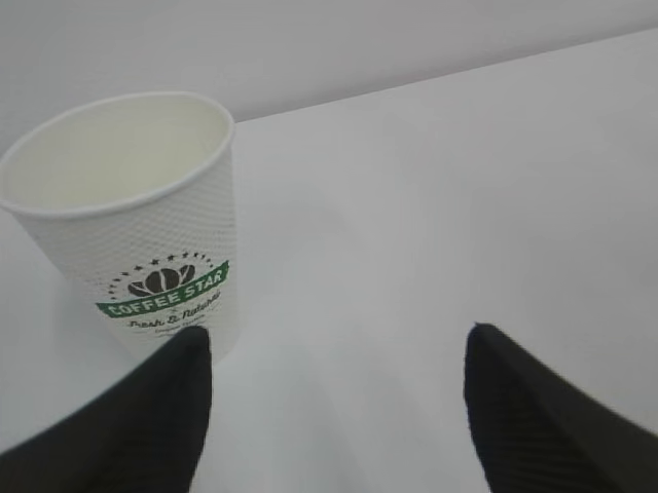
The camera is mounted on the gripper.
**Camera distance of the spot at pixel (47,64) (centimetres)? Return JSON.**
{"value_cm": 43.0}

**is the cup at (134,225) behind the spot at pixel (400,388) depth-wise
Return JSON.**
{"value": false}

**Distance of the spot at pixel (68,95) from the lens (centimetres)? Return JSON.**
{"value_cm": 45.3}

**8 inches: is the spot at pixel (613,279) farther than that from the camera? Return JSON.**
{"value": true}

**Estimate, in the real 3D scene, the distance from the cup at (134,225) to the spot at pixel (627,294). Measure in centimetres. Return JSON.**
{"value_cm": 30.0}

